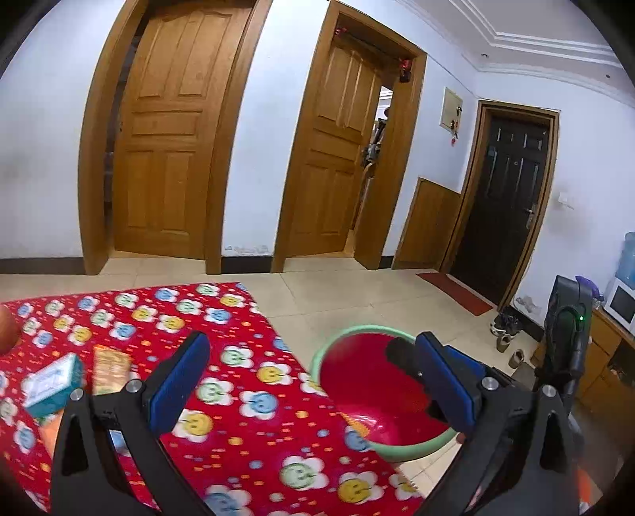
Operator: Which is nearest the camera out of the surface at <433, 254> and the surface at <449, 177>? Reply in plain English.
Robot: The surface at <449, 177> is closer.
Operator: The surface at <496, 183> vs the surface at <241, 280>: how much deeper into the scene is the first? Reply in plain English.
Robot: Around 0.39 meters, I think.
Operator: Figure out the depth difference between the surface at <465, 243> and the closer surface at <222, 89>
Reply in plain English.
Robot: Just about 1.13 meters.
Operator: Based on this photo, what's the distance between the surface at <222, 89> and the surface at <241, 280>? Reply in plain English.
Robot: About 1.27 meters.
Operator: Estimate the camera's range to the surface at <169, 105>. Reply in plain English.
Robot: Around 1.14 meters.
